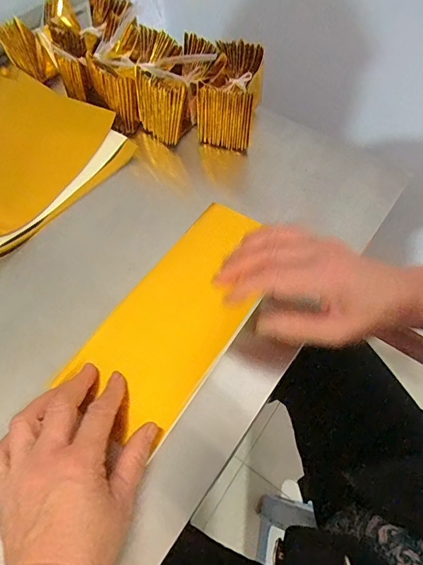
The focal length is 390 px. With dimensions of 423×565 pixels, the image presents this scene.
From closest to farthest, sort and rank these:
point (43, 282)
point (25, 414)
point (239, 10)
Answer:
point (25, 414) < point (43, 282) < point (239, 10)

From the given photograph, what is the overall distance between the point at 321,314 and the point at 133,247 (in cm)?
28.1

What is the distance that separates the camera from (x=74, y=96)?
487 millimetres

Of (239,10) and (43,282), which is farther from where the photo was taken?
(239,10)

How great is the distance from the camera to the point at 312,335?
0.30 m

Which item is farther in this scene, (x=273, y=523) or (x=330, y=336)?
(x=273, y=523)

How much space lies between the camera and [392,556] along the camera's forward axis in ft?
0.78

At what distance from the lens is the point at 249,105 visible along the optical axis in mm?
426

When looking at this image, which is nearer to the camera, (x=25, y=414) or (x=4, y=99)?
(x=25, y=414)

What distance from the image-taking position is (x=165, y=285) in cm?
42.6

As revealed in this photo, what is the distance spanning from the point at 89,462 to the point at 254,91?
0.45 metres

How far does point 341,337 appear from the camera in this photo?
296 mm

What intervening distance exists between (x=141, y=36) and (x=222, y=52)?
10.5 centimetres

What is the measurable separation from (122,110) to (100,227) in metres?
0.14

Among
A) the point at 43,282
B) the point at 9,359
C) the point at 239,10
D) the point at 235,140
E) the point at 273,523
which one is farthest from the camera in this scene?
the point at 273,523

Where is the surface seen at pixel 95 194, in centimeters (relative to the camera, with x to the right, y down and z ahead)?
(-14.0, -10.6, 47.2)

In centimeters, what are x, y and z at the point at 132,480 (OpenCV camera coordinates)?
(-5.7, 14.1, 28.0)

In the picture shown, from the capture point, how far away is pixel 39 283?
421mm

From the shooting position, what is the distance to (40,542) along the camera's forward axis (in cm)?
23.6

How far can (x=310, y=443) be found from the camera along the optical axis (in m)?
0.56

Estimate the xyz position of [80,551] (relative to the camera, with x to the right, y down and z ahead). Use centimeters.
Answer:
(-7.9, 16.1, 23.5)

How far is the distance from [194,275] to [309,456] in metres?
0.32

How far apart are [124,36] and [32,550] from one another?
526 mm
